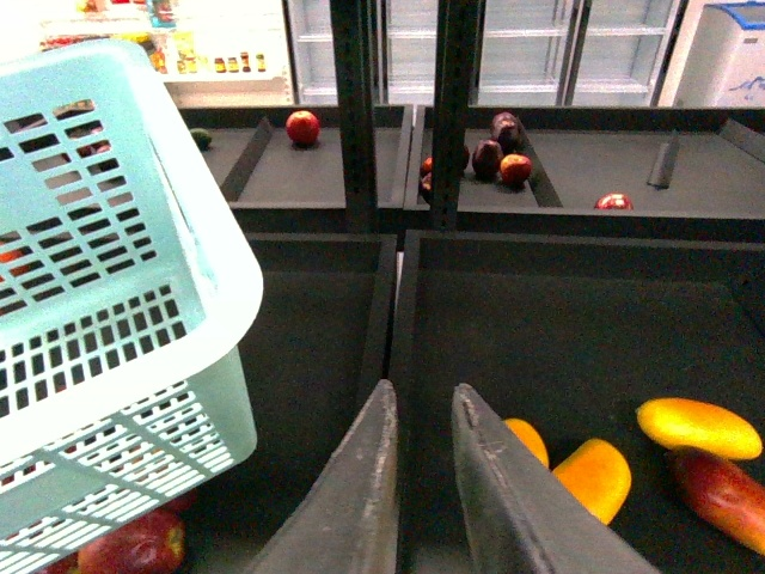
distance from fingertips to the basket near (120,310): 40.9 cm
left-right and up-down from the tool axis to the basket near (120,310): left by 24.6 cm, then down by 15.8 cm
